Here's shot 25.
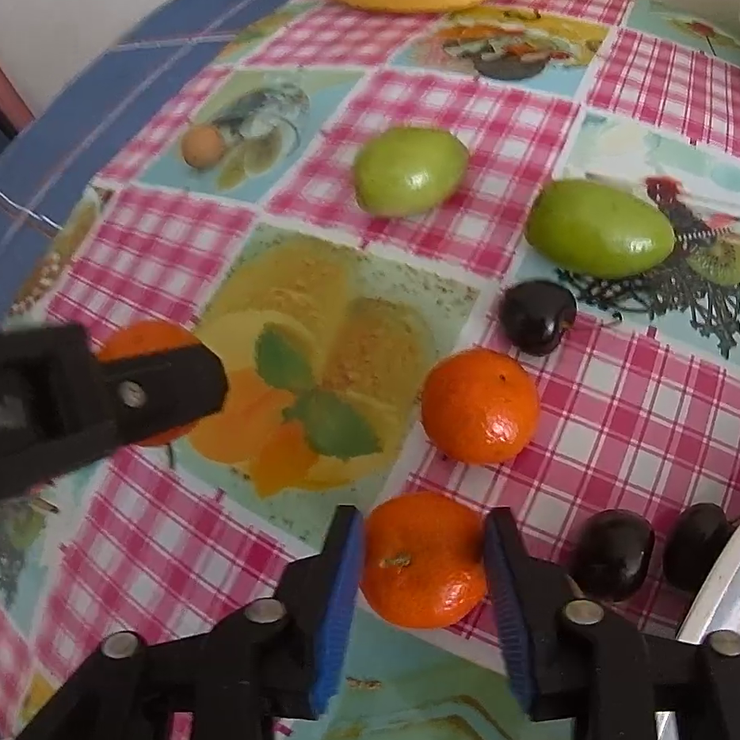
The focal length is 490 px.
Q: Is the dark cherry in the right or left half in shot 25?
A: Right
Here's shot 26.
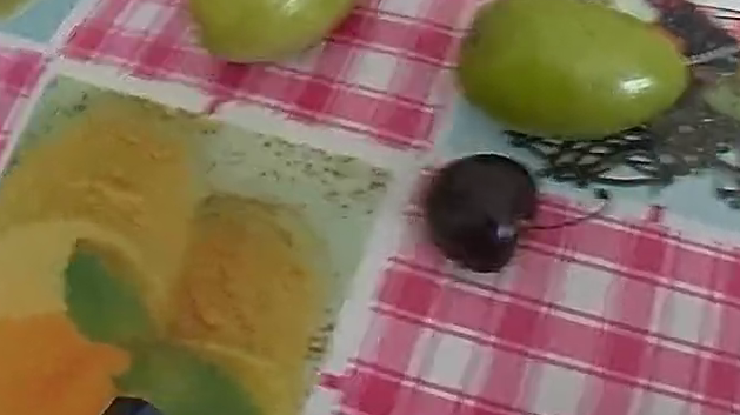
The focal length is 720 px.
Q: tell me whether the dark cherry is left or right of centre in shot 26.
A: Right
